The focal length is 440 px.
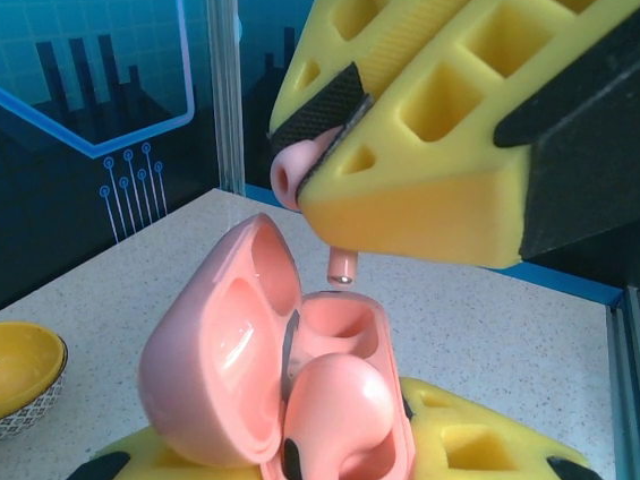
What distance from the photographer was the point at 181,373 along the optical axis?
53 millimetres

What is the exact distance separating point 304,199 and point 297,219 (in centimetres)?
71.7

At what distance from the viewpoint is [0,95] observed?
0.51m

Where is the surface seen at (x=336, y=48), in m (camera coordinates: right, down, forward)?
(0.003, -0.034, 0.078)

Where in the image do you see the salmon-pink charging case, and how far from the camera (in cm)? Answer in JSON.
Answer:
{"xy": [228, 348], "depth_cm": 5.9}

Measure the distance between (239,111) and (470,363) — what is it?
0.60m

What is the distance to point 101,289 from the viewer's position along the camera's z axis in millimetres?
604

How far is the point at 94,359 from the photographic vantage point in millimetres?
499

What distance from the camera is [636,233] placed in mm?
621

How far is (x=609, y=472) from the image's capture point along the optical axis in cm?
40.3

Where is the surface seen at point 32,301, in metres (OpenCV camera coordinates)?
(-0.376, 0.081, 0.578)

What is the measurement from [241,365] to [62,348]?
0.44 m

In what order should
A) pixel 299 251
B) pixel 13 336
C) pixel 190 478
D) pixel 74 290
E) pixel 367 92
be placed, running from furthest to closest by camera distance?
pixel 299 251 → pixel 74 290 → pixel 13 336 → pixel 367 92 → pixel 190 478

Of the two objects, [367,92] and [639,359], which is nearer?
[367,92]

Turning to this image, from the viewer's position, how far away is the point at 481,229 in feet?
0.21

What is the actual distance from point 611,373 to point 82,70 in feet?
2.50

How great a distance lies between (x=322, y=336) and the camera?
3.27 inches

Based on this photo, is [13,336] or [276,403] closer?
[276,403]
